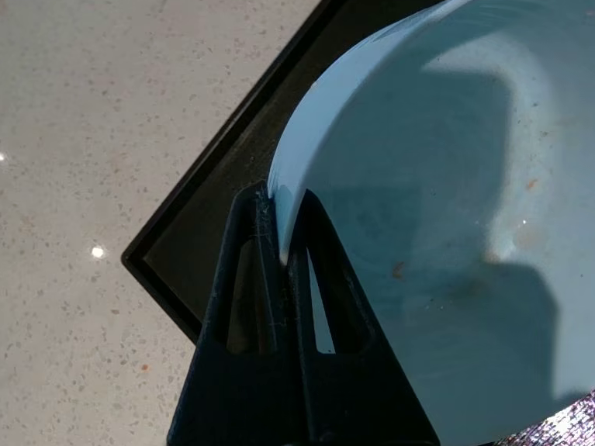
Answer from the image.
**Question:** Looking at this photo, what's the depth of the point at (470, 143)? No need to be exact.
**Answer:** 0.17 m.

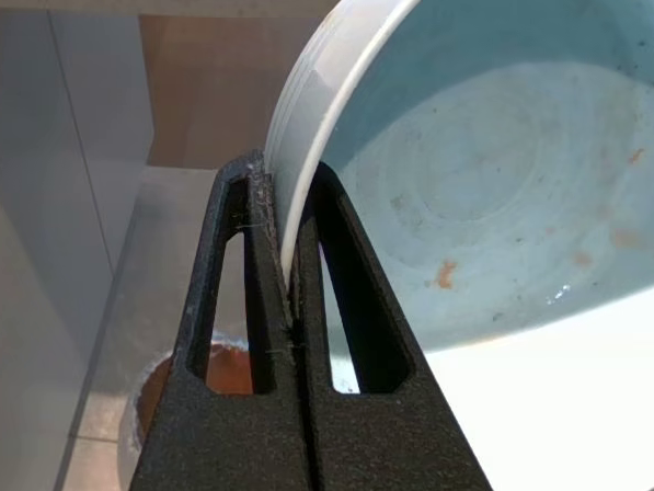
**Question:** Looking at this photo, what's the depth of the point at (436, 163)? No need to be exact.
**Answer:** 0.21 m.

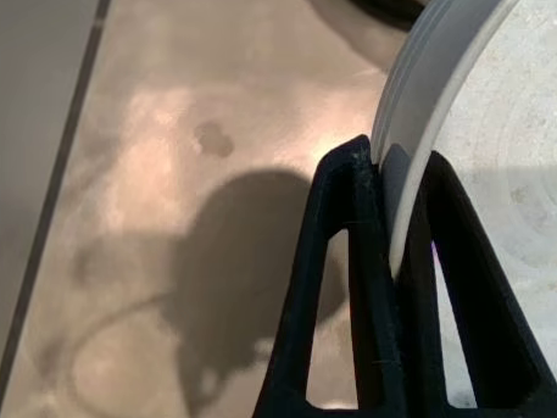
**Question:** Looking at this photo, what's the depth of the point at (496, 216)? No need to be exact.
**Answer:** 0.17 m.

